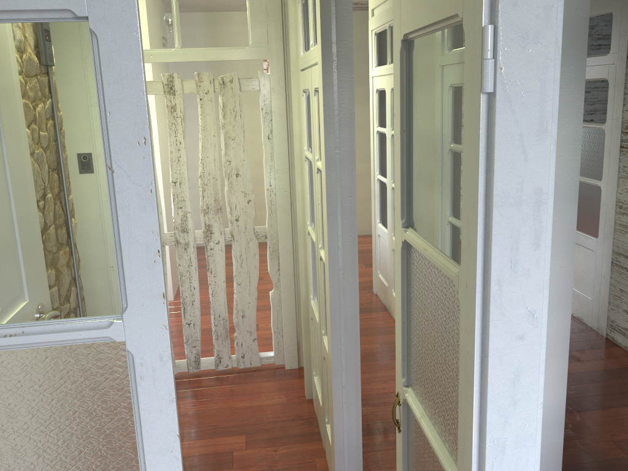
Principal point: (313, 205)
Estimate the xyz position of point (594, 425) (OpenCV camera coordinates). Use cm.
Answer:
(163, 128, 316)

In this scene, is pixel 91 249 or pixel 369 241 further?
pixel 369 241

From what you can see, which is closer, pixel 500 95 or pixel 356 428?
pixel 500 95

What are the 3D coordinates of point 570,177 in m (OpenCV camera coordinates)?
(1.03, -0.11, 2.18)

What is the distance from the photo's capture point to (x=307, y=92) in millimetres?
3022

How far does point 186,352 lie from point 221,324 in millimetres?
324

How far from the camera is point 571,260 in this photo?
2.25 m

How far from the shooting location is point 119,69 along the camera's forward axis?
2.52ft

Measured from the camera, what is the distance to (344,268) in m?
2.13

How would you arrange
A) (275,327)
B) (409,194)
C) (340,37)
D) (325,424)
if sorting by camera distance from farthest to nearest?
(275,327) → (325,424) → (340,37) → (409,194)

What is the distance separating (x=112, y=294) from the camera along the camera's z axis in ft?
2.77

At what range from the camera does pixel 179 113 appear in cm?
355

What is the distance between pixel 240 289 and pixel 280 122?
1.20 meters

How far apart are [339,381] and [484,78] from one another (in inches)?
65.5

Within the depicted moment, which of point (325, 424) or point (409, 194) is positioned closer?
point (409, 194)

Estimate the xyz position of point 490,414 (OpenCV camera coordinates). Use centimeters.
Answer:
(31, 36, 94)

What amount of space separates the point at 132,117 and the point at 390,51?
3.86m

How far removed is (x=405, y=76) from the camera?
4.20ft

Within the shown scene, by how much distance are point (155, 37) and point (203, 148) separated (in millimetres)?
2220

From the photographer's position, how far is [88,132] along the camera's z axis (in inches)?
31.3

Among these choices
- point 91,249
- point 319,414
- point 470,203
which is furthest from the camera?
point 319,414

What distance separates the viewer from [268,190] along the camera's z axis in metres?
3.72

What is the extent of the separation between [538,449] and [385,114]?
14.0 feet
